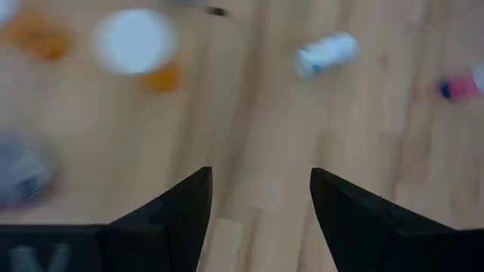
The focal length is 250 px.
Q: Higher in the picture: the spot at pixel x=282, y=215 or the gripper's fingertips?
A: In the picture, the gripper's fingertips appear higher than the spot at pixel x=282, y=215.
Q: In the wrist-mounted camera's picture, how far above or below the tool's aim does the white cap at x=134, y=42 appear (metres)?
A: It's 0.060 m up.
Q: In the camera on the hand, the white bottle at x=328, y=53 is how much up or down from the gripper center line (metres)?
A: A correction of 0.051 m up.
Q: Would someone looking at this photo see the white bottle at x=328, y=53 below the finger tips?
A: No.
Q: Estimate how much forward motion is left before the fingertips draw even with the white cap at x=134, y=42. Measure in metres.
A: The white cap at x=134, y=42: 0.078 m.
